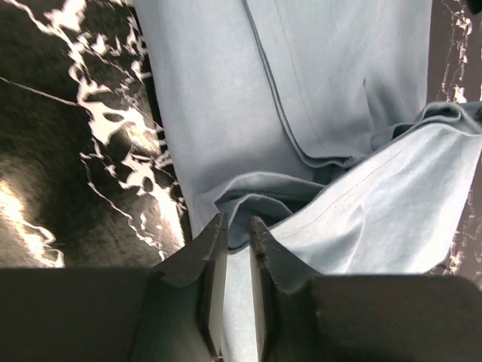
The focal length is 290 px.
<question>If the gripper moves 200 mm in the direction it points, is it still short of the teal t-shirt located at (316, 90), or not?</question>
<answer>No</answer>
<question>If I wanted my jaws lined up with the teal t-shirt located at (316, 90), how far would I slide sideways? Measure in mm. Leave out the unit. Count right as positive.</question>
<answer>+55</answer>
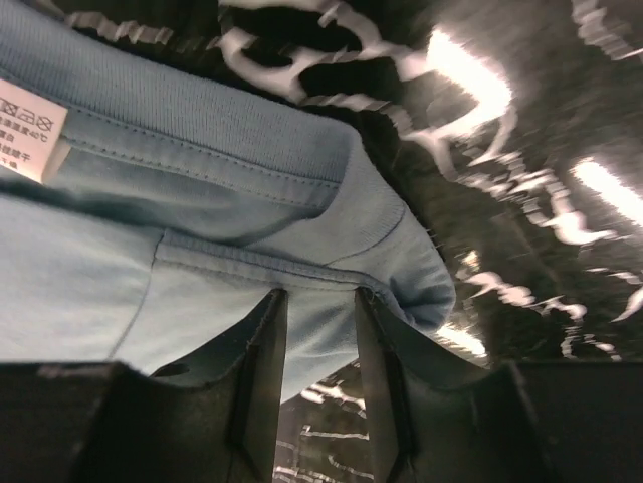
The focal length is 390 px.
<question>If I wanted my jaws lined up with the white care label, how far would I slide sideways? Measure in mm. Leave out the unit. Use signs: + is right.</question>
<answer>-77</answer>
